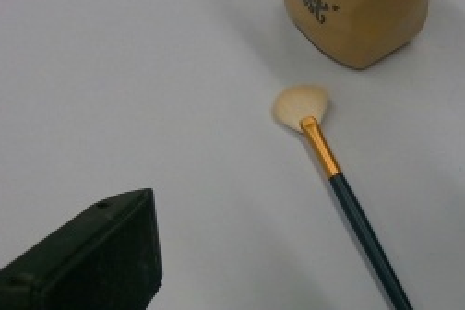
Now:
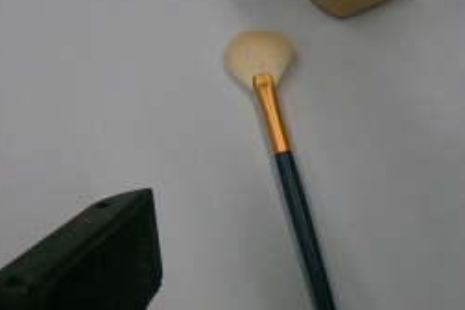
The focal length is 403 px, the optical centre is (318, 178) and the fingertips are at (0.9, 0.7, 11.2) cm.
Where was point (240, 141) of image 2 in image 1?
[296, 172]
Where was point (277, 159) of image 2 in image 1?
[332, 181]
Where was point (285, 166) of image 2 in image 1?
[339, 186]
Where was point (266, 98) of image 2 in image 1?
[313, 135]
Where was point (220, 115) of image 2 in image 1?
[276, 155]
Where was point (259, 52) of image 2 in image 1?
[302, 101]
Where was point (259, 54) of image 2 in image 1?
[302, 102]
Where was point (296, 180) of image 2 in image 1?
[351, 196]
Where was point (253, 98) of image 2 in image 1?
[301, 138]
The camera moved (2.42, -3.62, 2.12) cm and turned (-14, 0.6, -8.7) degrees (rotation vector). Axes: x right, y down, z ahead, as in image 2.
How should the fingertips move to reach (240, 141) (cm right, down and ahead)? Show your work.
Same point in image 1: (296, 172)
Lens distortion: small
Without the rotation = (296, 172) rotated by (14, -0.6, 8.7) degrees = (300, 68)
Parallax in y = 68 - 141 = -73 px
Pixels from centre = 68 - 178 = -110 px
Depth = (focal length · move down - pixels from centre · move ahead) / parallax = (403 · (-3.62) - (-110) · 2.12) / (-73) = (-1458.86 - (-233.2)) / (-73) = -1225.66 / (-73) = 16.8 cm
Right of the camera = (x - centre x) · depth / focal length = (240 - 318) · 16.8 / 403 = -3.3 cm
Down from the camera = (y - centre y) · depth / focal length = (141 - 178) · 16.8 / 403 = -1.5 cm
From the fingertips = (right, down, depth) - fingertips = (-3.3, -1.5, 16.8) - (0.9, 0.7, 11.2) = (-4.2, -2.2, 5.6) cm
If I closed now, would that point be between the fingertips? no
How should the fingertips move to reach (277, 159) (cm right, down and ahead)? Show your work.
Same point in image 1: (332, 181)
Lens distortion: small
Without the rotation = (332, 181) rotated by (14, -0.6, 8.7) degrees = (335, 83)
Parallax in y = 83 - 159 = -76 px
Pixels from centre = 83 - 178 = -95 px
Depth = (focal length · move down - pixels from centre · move ahead) / parallax = (403 · (-3.62) - (-95) · 2.12) / (-76) = (-1458.86 - (-201.4)) / (-76) = -1257.46 / (-76) = 16.5 cm
Right of the camera = (x - centre x) · depth / focal length = (277 - 318) · 16.5 / 403 = -1.7 cm
Down from the camera = (y - centre y) · depth / focal length = (159 - 178) · 16.5 / 403 = -0.8 cm
From the fingertips = (right, down, depth) - fingertips = (-1.7, -0.8, 16.5) - (0.9, 0.7, 11.2) = (-2.6, -1.5, 5.3) cm
If I closed now, would that point be between the fingertips? no
